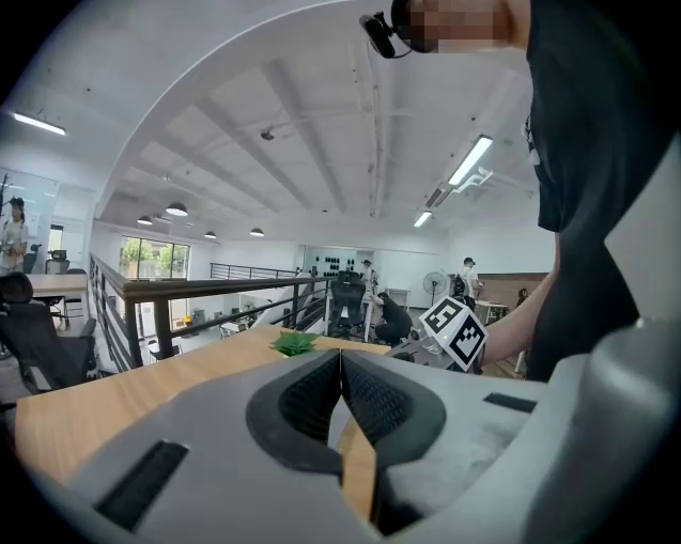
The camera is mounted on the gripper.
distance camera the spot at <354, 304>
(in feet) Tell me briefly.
The depth of the spot at <354, 304> is 7.9 feet.
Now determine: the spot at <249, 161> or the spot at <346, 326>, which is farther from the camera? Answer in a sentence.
Of the spot at <249, 161> and the spot at <346, 326>, the one farther from the camera is the spot at <249, 161>.
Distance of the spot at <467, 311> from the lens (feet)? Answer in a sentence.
Seen from the camera, the spot at <467, 311> lies at a depth of 0.6 feet.
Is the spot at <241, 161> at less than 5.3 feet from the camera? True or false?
false
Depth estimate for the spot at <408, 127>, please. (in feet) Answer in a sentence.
From the viewpoint of this photo, the spot at <408, 127> is 6.6 feet away.
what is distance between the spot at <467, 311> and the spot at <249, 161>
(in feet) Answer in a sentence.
The spot at <467, 311> and the spot at <249, 161> sit about 16.3 feet from each other.
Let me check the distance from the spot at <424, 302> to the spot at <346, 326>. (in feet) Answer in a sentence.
The distance of the spot at <424, 302> from the spot at <346, 326> is about 14.3 feet.
